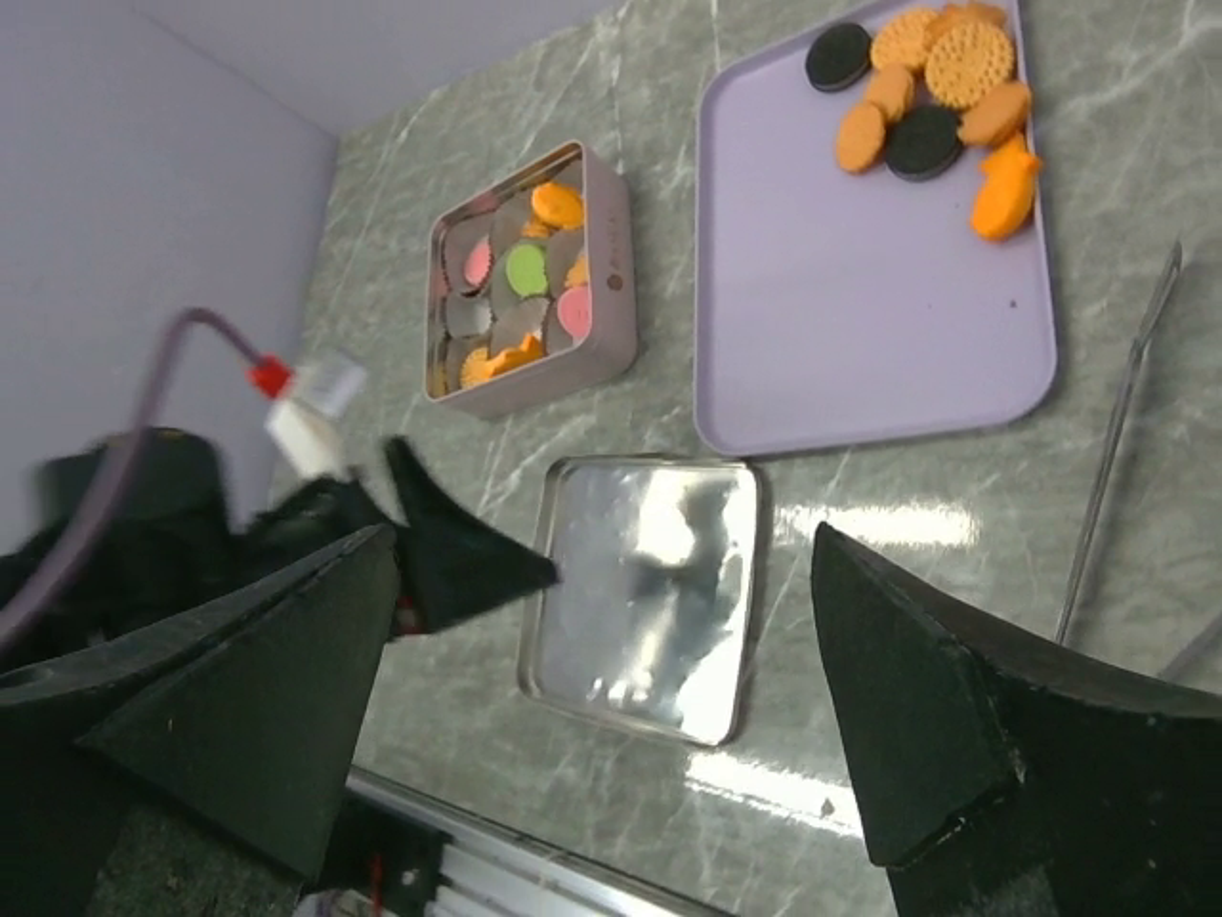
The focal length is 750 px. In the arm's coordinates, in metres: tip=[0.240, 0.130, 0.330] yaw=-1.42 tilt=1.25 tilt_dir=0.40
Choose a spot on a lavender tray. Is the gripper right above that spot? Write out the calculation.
Lavender tray: pixel (860, 319)
Spot straight below the gripper: (986, 628)
Gap right in the picture ≈ -0.049 m
Gap up in the picture ≈ 0.192 m
Picture right, in the arm's axes = (cos(yaw), sin(yaw)) = (cos(-1.42), sin(-1.42)) = (0.150, -0.989)
Picture up, in the arm's axes = (-sin(yaw), cos(yaw)) = (0.989, 0.150)
Move = gap right · picture right + gap up · picture up = -0.049 · (0.150, -0.989) + 0.192 · (0.989, 0.150) = (0.183, 0.077) m
Goal = tip + move = (0.240, 0.130) + (0.183, 0.077) = (0.423, 0.207) m
Distance to move = √(0.183² + 0.077²) = 0.199 m
Lined up (within 0.02 m)? 0.199 ≥ 0.02, so no
